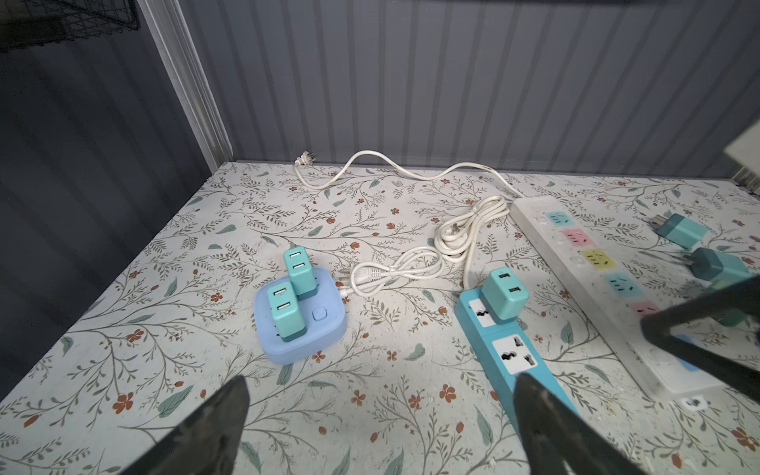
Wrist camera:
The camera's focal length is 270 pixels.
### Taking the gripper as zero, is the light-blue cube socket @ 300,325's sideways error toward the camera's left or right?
left

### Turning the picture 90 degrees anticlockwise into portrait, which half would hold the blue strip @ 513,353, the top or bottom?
top

